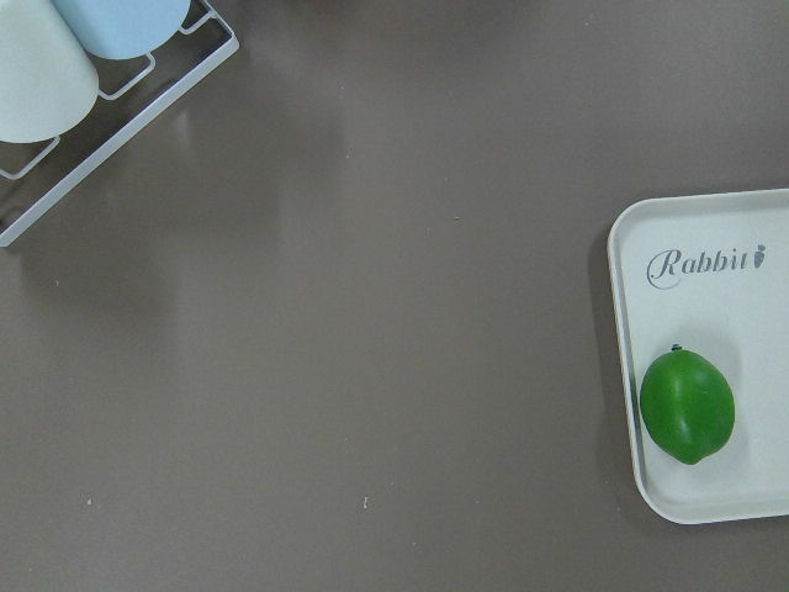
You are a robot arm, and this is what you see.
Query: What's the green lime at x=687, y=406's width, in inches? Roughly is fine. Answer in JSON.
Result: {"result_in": 2}
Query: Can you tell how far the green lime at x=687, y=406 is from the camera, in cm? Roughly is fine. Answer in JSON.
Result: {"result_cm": 35}
